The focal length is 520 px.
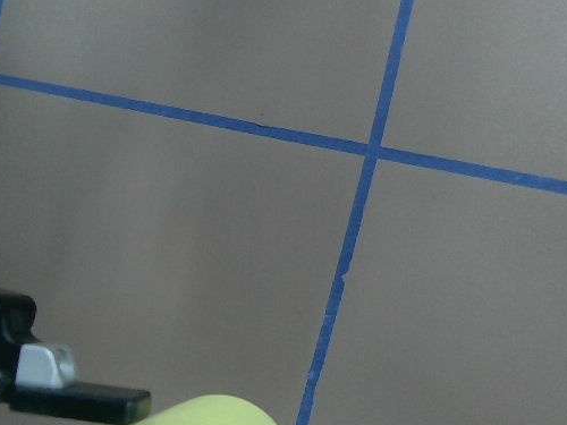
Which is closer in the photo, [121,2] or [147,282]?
[147,282]

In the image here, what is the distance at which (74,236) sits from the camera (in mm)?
468

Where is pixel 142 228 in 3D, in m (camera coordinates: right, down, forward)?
(-0.125, 0.014, 0.456)

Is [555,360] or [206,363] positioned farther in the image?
[206,363]

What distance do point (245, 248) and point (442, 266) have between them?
156 millimetres

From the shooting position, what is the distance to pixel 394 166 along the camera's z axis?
0.42 metres

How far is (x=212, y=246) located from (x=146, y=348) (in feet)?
0.34

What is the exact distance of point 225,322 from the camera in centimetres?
43.0

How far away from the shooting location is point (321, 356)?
1.349ft

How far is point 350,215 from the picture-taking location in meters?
0.42

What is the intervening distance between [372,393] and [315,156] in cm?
19.2

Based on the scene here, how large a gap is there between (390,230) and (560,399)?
0.17 m

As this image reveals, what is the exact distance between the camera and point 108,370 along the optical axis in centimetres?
44.4

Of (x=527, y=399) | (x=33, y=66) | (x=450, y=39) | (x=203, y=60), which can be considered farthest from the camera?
(x=33, y=66)

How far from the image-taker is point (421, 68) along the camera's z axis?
0.43 metres

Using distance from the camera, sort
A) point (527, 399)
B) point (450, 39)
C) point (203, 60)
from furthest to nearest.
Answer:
point (203, 60) > point (450, 39) > point (527, 399)

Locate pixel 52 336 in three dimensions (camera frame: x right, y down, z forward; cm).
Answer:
(-20.8, 11.2, 45.8)

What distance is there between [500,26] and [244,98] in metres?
0.21

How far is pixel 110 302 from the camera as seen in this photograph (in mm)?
452

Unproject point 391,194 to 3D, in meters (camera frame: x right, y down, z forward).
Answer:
(0.085, -0.014, 0.418)

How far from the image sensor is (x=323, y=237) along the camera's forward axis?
1.390ft

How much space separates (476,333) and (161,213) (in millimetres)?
272

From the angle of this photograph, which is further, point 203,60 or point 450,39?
point 203,60
